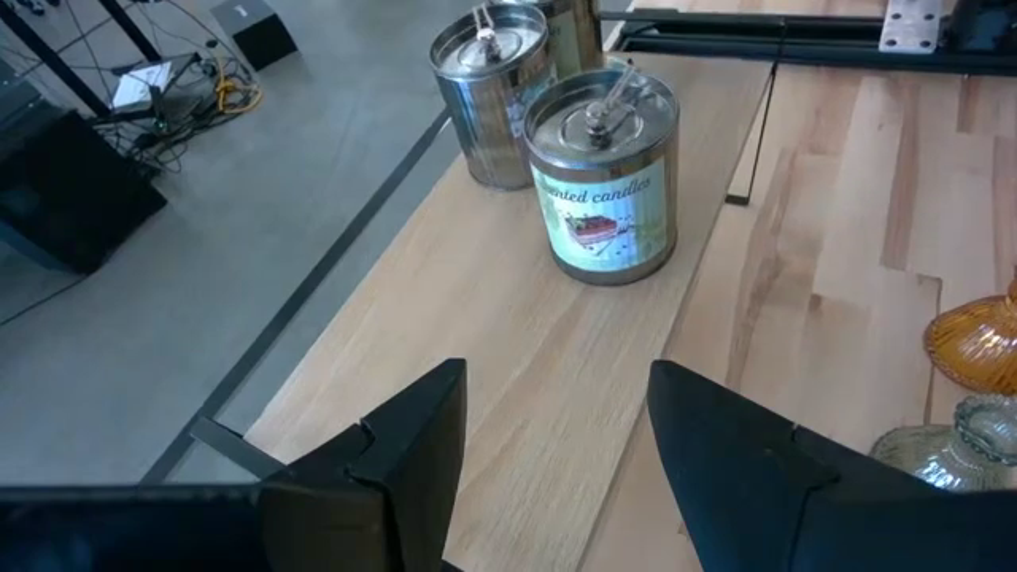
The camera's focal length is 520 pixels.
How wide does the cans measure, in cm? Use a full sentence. A grasp on the cans requires a jaw opening of about 7.4 centimeters.
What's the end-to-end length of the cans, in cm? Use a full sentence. From one end to the other, the cans are roughly 11.7 centimeters.
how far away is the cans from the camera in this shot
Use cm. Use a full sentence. The distance from the camera to the cans comes out to 24.9 centimeters.
